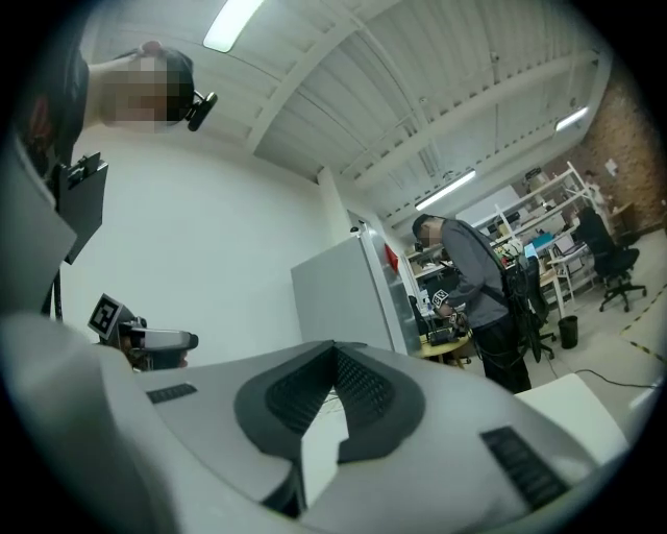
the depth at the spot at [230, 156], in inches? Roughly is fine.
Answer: 44
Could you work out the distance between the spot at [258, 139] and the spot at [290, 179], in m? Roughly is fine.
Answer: 0.53
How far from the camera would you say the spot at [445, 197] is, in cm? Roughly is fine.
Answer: 290
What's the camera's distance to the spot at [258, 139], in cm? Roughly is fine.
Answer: 118
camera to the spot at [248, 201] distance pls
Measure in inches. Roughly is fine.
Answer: 43
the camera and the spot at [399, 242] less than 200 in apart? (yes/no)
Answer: Yes
